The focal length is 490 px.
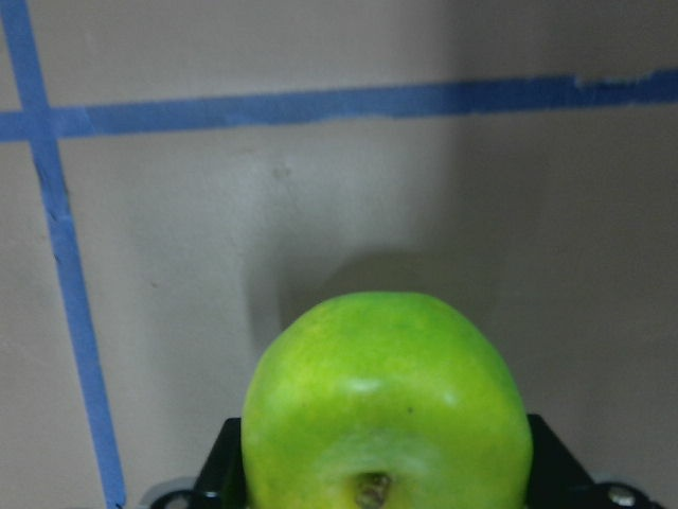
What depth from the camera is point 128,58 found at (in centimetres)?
15.7

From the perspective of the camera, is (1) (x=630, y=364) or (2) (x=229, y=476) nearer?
(2) (x=229, y=476)

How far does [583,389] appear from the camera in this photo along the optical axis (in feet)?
0.583

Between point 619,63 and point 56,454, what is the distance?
0.250 m

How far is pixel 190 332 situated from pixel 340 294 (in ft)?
0.191

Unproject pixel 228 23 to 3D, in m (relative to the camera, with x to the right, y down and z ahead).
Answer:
(-0.035, -0.072, 0.152)

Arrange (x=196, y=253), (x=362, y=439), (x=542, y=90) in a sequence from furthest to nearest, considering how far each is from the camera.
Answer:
(x=196, y=253) > (x=542, y=90) > (x=362, y=439)

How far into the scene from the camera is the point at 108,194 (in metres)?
0.170

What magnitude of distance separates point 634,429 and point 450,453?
102 millimetres

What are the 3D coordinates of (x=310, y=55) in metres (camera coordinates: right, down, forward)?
(-0.010, -0.063, 0.153)

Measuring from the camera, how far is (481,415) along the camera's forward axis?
0.402ft

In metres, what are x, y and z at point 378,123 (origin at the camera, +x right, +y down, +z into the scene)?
(0.012, -0.043, 0.157)

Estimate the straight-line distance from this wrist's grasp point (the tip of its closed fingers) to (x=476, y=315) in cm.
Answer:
5.2

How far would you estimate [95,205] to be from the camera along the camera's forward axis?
0.561ft

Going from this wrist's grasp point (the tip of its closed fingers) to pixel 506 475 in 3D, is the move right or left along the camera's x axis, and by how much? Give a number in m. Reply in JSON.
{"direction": "right", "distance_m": 0.029}

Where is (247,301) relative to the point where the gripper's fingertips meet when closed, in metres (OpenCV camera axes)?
(-0.046, -0.041, 0.017)

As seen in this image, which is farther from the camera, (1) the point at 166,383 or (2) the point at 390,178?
(1) the point at 166,383

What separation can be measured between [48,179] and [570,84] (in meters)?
0.175

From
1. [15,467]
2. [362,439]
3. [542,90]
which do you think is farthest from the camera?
[15,467]

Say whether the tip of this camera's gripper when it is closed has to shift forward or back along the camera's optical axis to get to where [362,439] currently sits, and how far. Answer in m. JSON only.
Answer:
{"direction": "back", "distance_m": 0.039}

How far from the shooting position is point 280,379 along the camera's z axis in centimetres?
12.9

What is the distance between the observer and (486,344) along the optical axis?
14.8cm

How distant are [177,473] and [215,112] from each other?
142mm

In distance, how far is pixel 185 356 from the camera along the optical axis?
0.185 metres

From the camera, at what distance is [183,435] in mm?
194

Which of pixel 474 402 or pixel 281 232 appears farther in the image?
pixel 281 232

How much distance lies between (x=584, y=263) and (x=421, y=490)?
0.306 feet
